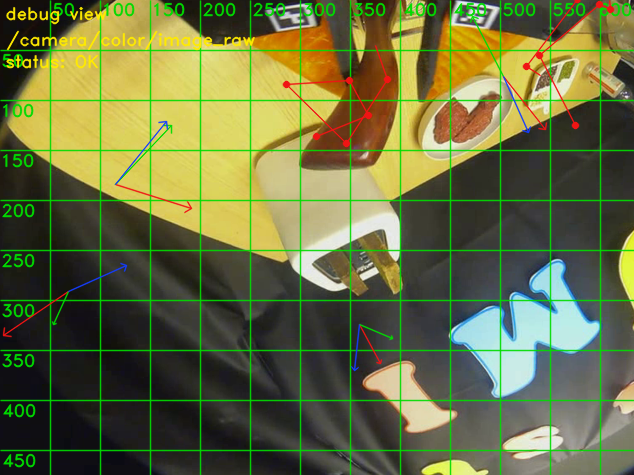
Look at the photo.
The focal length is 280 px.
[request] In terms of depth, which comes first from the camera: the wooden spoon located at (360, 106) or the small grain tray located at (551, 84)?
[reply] Looks like the wooden spoon.
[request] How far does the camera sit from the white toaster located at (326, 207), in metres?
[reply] The white toaster located at (326, 207) sits about 0.260 meters away.
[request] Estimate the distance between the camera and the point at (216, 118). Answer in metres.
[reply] Estimated at 0.257 meters.
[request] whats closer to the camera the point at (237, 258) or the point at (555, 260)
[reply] That would be the point at (555, 260).
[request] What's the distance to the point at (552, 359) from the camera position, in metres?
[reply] 0.419 meters.
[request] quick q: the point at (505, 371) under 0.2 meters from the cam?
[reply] no
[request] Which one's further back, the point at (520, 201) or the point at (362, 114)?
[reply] My answer is the point at (520, 201).
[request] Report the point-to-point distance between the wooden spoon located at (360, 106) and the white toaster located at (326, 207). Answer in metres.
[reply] roughly 0.171 meters
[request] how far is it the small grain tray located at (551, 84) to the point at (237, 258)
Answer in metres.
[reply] Estimated: 0.959 meters.
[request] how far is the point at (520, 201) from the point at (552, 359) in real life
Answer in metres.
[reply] ~0.501 meters
